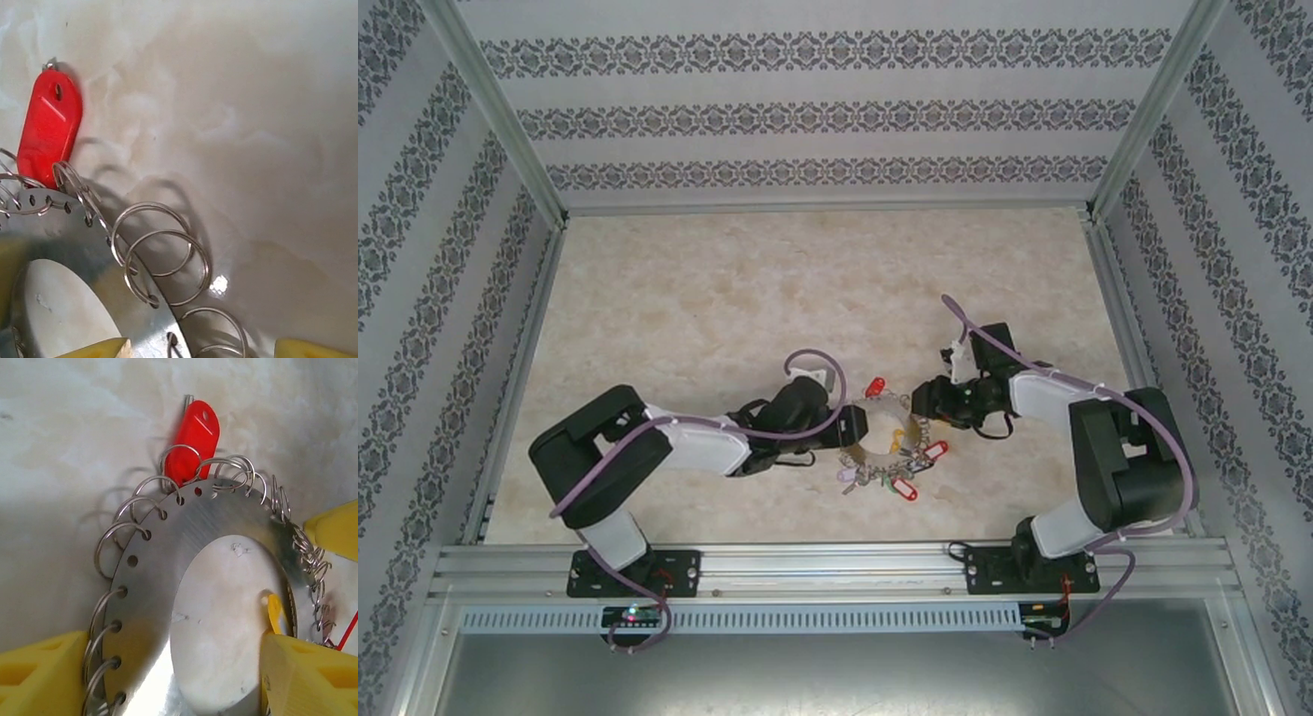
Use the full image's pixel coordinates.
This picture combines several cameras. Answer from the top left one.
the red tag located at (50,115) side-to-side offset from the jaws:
left by 2.0 inches
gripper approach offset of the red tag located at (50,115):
2.2 inches
